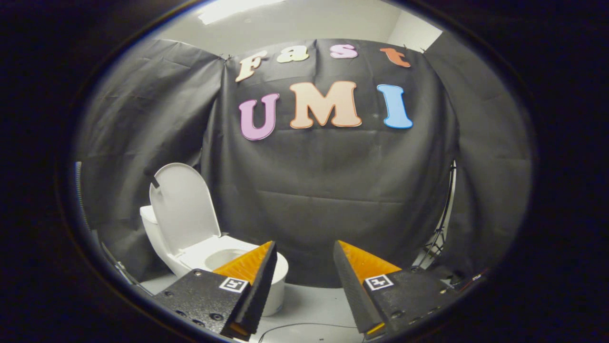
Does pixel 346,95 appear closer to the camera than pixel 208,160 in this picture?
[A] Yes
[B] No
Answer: [A] Yes
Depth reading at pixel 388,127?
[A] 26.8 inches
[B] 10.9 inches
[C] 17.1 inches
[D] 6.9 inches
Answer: [A] 26.8 inches
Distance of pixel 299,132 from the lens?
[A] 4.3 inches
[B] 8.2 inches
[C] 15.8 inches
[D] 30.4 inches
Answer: [D] 30.4 inches
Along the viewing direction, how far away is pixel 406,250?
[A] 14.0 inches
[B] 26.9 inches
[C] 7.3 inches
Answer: [B] 26.9 inches
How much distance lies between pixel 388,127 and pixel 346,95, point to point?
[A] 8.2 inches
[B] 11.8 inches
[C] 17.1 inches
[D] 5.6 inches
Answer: [B] 11.8 inches
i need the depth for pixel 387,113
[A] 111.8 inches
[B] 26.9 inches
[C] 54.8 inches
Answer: [B] 26.9 inches
